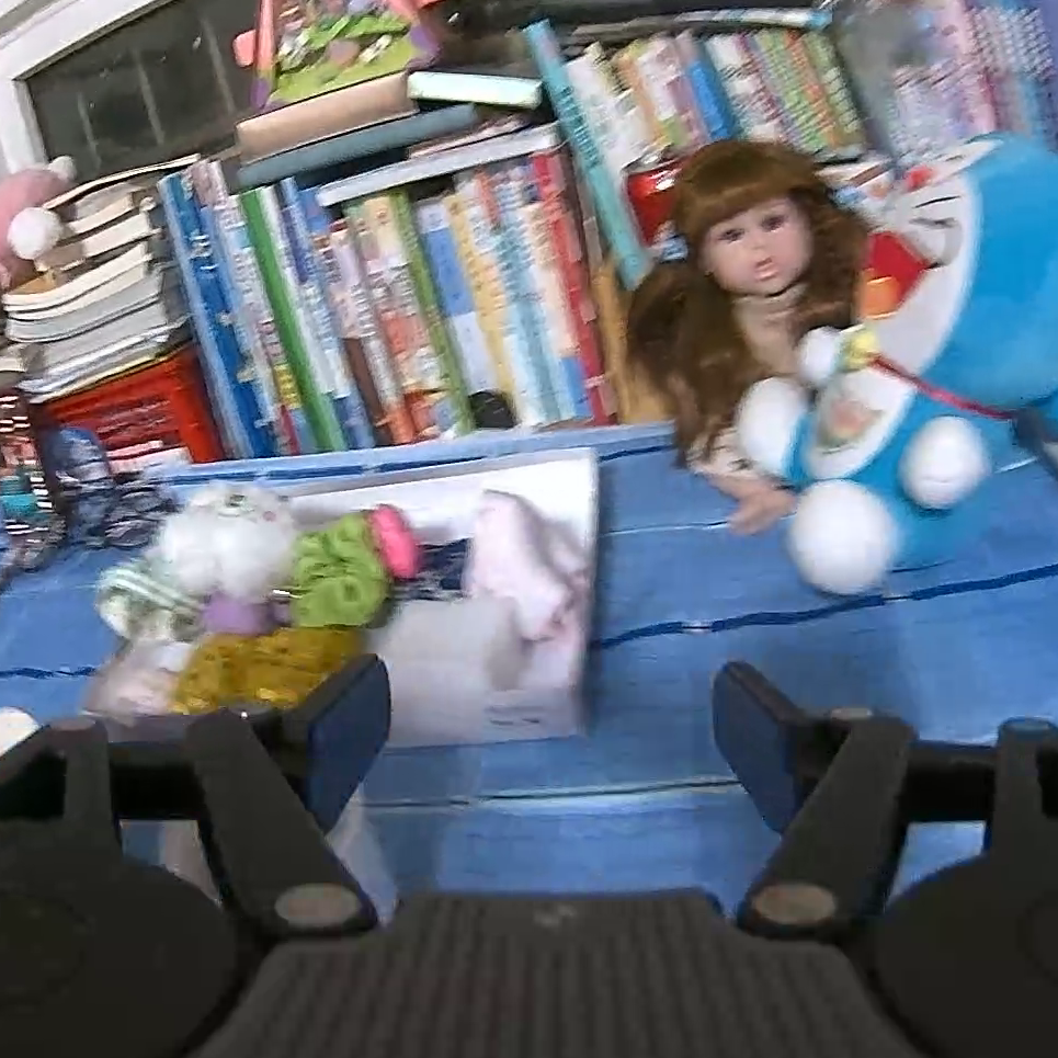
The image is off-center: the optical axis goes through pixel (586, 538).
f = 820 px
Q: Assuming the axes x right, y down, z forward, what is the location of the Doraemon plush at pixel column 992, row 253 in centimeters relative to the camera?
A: (19.1, -9.8, 31.6)
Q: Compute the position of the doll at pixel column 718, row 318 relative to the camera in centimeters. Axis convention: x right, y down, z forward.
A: (10.4, -10.3, 52.2)
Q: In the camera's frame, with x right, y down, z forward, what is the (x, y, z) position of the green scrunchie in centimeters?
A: (-12.2, 5.5, 44.3)
